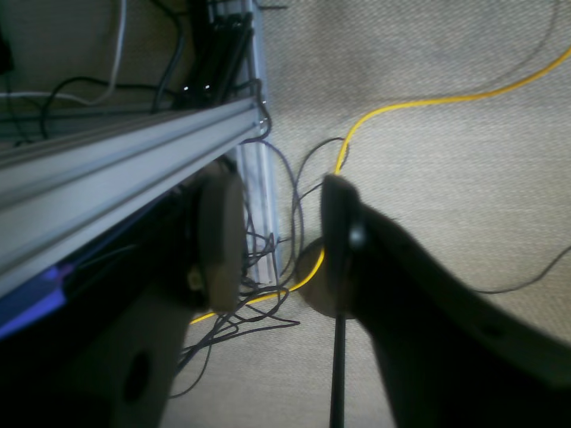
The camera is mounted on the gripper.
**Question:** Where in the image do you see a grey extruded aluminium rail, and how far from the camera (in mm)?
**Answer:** (78, 172), 204 mm

